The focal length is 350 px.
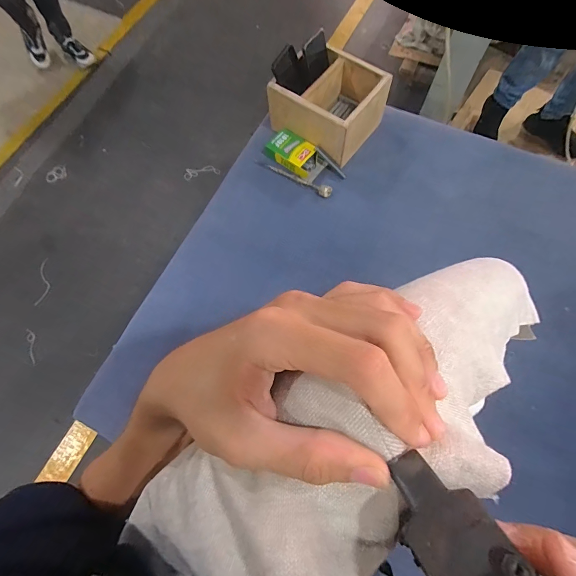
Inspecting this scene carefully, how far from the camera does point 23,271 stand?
5.319ft

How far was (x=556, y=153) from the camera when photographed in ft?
4.402

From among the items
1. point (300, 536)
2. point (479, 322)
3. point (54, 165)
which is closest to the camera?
point (300, 536)

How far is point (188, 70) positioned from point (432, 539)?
2501 millimetres

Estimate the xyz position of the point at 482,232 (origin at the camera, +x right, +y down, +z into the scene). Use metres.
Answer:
(0.445, -0.128, 0.789)

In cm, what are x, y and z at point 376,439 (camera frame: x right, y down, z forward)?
(3.6, 6.1, 14.0)

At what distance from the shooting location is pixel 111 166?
176.4 cm

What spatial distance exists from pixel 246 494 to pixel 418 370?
0.314 ft

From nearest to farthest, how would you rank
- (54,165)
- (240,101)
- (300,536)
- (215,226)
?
(300,536)
(215,226)
(54,165)
(240,101)

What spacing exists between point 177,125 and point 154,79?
42.3 centimetres

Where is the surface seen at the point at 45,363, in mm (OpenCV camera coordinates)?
(-1127, 349, 1605)

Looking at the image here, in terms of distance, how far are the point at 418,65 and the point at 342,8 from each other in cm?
65.7

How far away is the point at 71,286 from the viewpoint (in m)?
1.653

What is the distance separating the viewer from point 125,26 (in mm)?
2166

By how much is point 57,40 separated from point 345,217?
2244 mm

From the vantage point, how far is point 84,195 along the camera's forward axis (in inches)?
67.98

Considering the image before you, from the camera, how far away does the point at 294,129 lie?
0.836 metres

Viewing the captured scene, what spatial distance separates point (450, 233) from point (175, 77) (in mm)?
2010

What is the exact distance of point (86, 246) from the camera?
1.660 metres

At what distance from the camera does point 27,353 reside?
1571 millimetres

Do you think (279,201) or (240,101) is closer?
(279,201)

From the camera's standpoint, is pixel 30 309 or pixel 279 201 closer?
pixel 279 201

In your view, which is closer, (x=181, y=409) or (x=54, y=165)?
(x=181, y=409)
